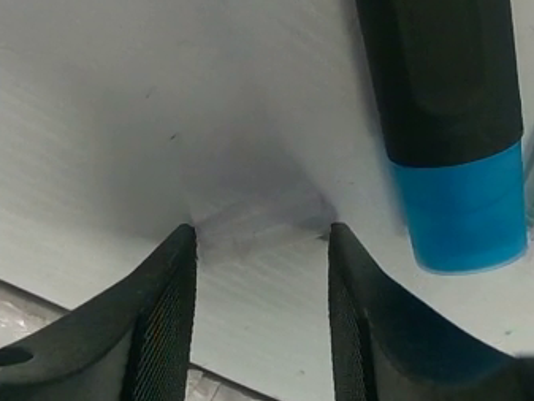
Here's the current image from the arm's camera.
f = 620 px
Compared with the jaws, is the blue cap at 465,208 on the left or the right?
Answer:
right
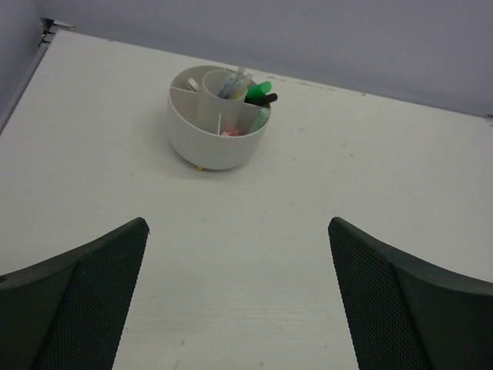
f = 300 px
Compared with the jaws, is the green highlighter at 259,90 on the left or the right?
Answer:
right
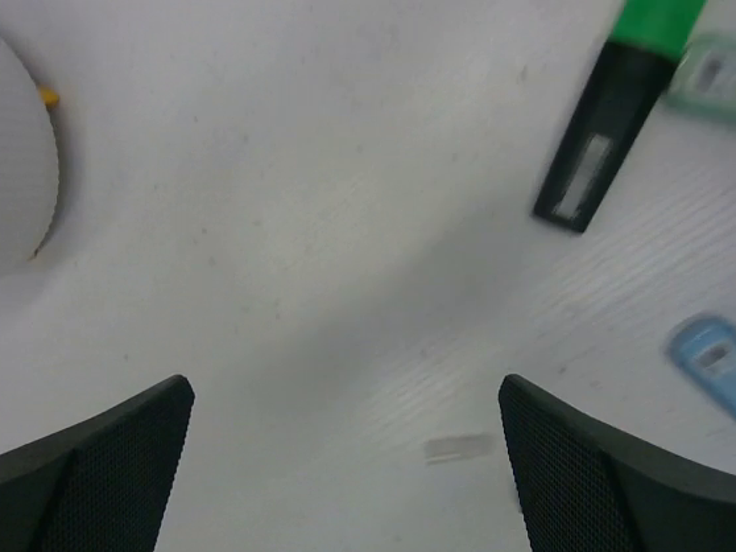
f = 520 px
Compared with the jaws, is the green-capped black highlighter at 637,65 on the left or the right?
Answer:
right
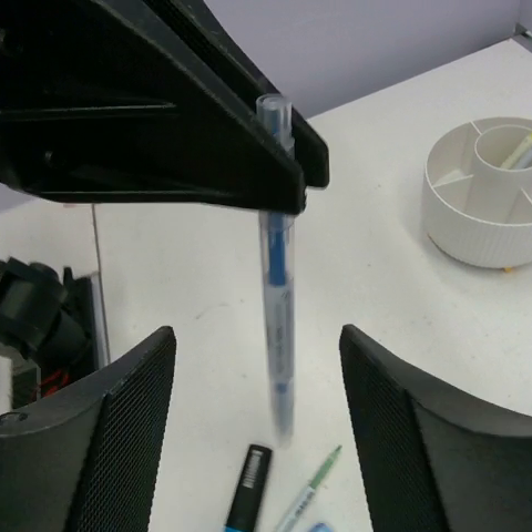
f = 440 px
Compared with the jaws, is the black-capped highlighter at 247,477 on the left or the right?
Answer:
left
